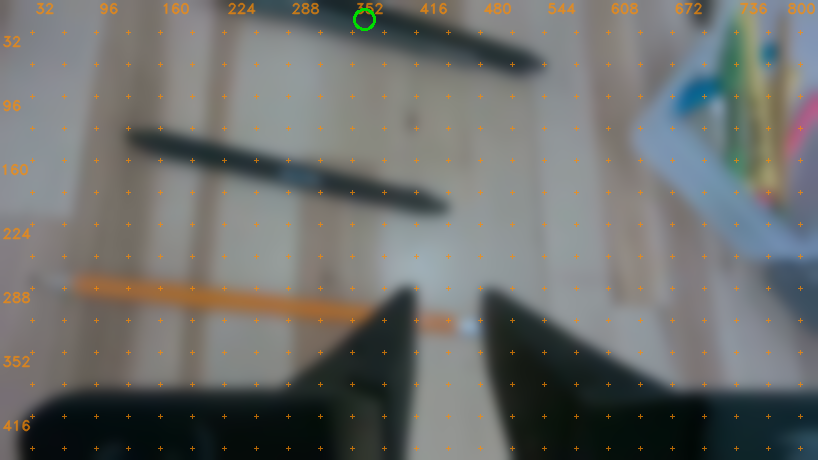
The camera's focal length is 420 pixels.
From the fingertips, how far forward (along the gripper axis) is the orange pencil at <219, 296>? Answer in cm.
The along-axis distance from the fingertips to the orange pencil at <219, 296> works out to 5.4 cm.

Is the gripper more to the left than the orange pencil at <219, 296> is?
no

